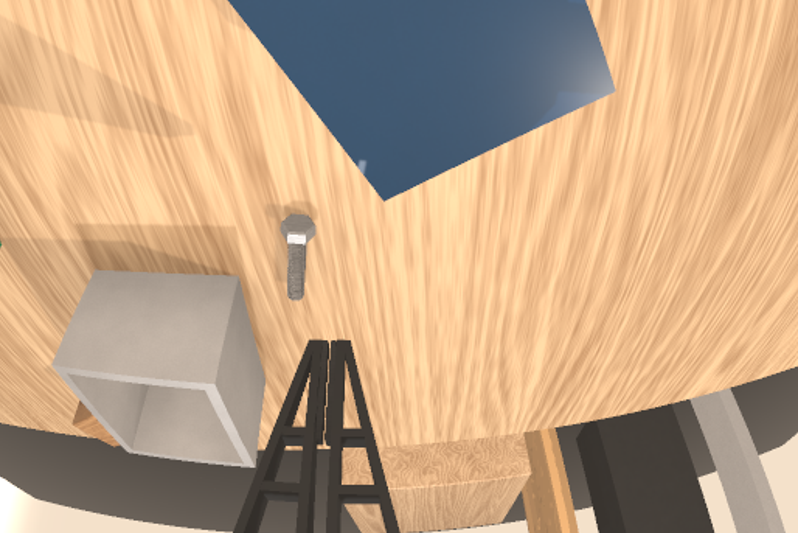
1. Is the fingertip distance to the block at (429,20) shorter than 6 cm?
No.
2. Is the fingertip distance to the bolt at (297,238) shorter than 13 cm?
Yes.
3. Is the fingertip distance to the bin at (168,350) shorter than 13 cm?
Yes.
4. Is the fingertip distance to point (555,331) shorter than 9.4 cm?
No.
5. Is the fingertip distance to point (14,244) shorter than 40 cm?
Yes.
